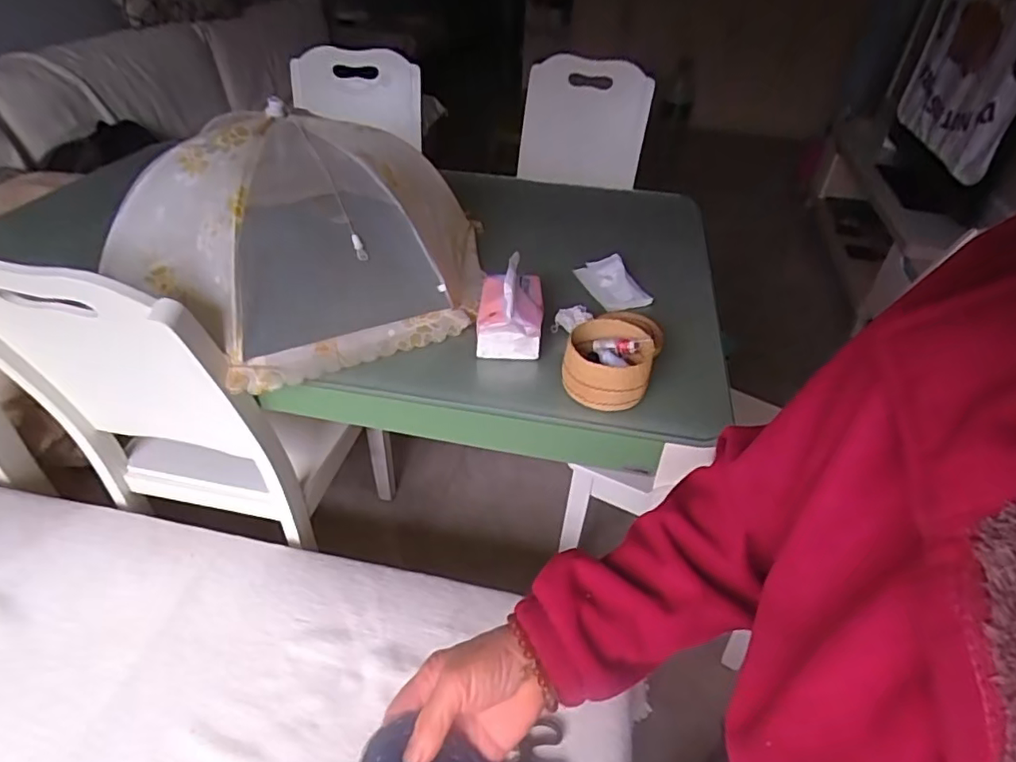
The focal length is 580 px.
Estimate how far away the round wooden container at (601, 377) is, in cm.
76.7
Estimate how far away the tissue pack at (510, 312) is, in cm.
83.9
